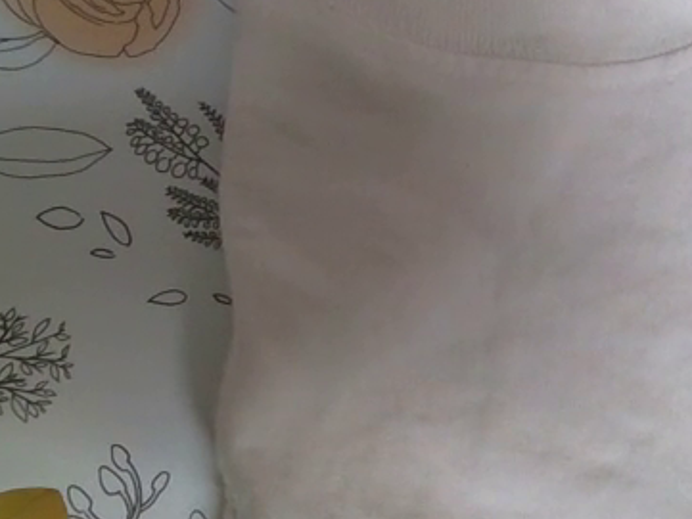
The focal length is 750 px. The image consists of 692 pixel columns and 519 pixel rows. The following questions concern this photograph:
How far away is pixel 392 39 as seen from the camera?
13.6 cm

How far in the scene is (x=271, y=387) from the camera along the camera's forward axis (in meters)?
0.132

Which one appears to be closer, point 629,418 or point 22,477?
point 22,477

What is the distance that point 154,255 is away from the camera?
12.7 cm

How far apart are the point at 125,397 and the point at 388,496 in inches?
1.96

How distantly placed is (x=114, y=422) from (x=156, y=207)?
3.6cm

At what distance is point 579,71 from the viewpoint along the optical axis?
0.144 metres

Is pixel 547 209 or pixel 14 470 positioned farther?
pixel 547 209

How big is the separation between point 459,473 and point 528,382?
22 millimetres

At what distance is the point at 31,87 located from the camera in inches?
4.83

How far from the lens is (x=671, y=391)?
0.150m

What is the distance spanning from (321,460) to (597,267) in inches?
2.57

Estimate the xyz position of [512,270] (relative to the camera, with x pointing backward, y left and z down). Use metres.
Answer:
(-0.142, -0.032, 0.002)

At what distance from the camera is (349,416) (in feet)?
0.443

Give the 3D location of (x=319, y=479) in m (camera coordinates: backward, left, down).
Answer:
(-0.134, 0.005, 0.039)

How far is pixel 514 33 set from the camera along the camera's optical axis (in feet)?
0.463

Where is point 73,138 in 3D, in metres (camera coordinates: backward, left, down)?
(-0.124, 0.044, -0.020)

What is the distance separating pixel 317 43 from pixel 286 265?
40 mm

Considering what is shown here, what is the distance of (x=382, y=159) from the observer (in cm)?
13.6

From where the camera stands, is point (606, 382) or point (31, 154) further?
point (606, 382)

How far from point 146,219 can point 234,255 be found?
0.016m
